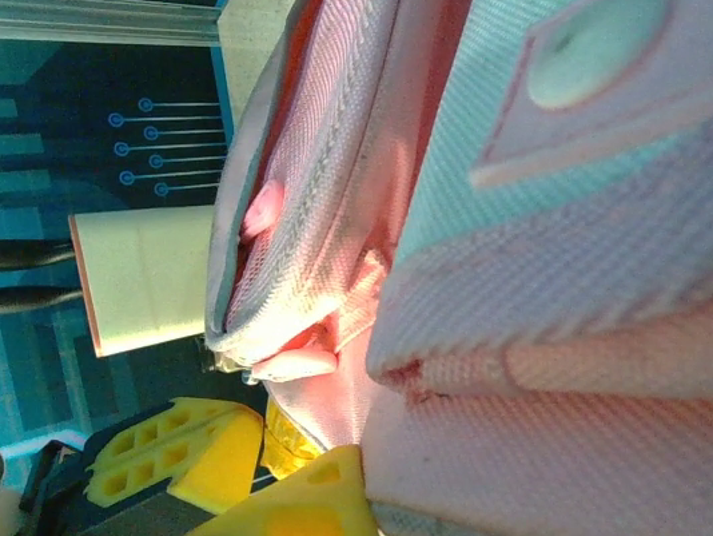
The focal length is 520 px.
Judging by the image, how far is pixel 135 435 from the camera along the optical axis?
0.698 ft

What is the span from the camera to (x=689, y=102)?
1.94 inches

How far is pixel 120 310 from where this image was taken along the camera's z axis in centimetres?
46.9

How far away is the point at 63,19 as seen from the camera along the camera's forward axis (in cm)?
64.1

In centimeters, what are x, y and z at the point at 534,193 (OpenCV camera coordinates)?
(2.1, -0.9, 6.1)

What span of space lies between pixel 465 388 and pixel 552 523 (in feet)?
0.061

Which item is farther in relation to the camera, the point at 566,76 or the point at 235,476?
the point at 235,476

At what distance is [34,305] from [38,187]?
0.759ft

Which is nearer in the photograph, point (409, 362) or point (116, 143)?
point (409, 362)

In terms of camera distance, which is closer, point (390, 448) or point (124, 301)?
point (390, 448)

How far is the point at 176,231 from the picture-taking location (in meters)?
0.500

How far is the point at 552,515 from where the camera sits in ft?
0.160

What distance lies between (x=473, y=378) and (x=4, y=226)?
0.710 meters

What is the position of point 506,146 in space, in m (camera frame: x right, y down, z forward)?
(0.019, -0.015, 0.066)

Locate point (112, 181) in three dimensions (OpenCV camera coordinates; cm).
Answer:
(-30.9, -11.0, 67.8)

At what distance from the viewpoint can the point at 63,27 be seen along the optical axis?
2.114ft

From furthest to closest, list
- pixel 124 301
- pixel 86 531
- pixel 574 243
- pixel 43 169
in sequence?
pixel 43 169 → pixel 124 301 → pixel 86 531 → pixel 574 243

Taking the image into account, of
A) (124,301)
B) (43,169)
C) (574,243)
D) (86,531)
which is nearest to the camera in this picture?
(574,243)

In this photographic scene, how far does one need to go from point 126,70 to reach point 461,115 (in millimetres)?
720

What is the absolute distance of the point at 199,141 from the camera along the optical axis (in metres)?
0.724

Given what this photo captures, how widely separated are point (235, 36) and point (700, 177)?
0.655 meters

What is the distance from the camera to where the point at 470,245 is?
0.066m

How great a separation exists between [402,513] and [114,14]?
2.451 ft
